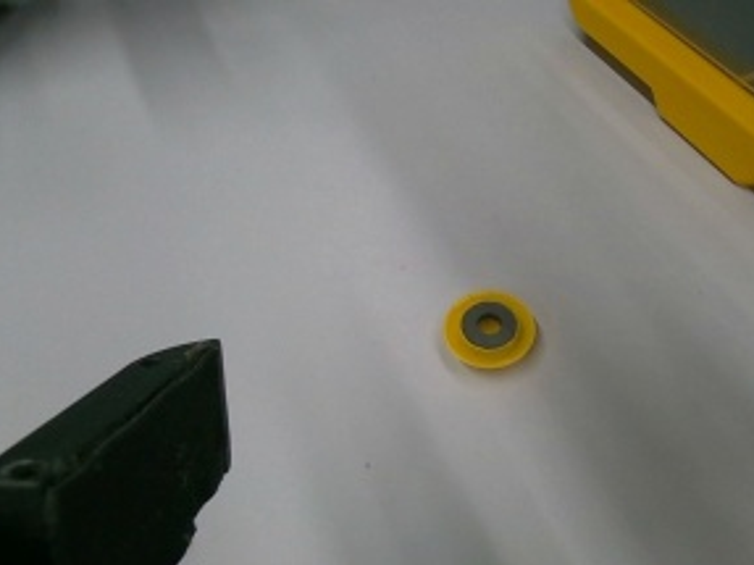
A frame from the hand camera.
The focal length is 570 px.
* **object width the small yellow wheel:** 1.2 inches
